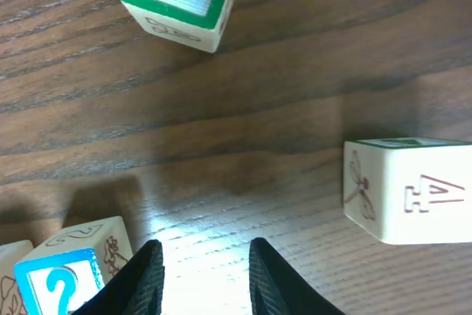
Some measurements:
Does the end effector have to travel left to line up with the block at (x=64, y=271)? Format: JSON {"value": true}
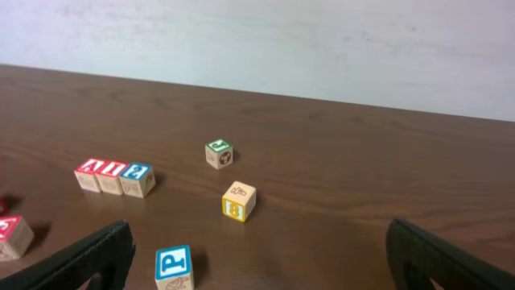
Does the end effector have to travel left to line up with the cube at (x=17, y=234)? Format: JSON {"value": true}
